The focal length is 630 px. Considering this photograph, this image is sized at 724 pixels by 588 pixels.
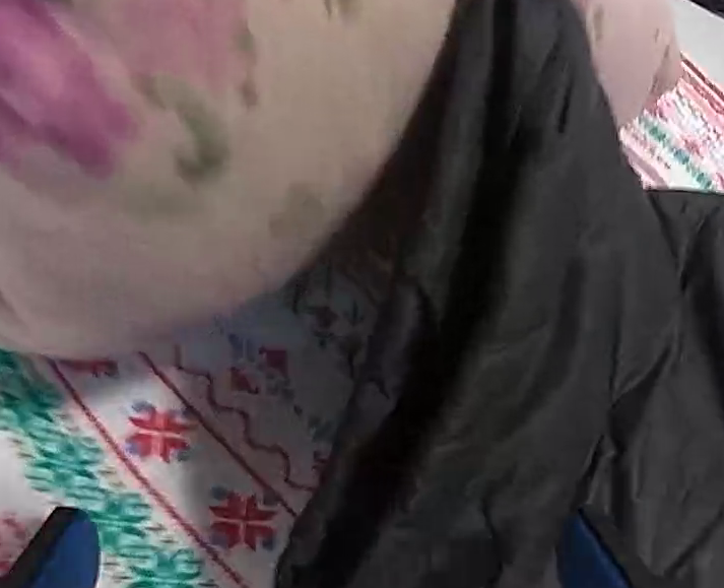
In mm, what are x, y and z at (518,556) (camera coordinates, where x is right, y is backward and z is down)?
(33, -119, 54)

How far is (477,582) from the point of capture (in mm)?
119

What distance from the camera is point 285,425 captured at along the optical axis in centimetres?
14.1

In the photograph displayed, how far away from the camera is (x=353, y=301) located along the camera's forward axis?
0.168 m

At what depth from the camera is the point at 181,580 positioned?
0.373ft

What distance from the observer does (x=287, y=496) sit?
132 millimetres

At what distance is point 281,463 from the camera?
13.6cm

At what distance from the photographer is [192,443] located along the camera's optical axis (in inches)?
5.14

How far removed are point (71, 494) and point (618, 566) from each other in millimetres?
106

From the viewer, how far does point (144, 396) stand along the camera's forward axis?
5.24 inches

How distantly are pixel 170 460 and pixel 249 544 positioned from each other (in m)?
0.025

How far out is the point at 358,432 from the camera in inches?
4.06

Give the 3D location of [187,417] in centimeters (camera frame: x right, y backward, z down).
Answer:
(-3.9, -13.4, 2.7)

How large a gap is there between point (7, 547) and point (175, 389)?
52 millimetres

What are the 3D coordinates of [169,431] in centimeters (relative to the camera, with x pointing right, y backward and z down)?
(-4.2, -13.0, 3.0)

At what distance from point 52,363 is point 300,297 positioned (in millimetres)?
65
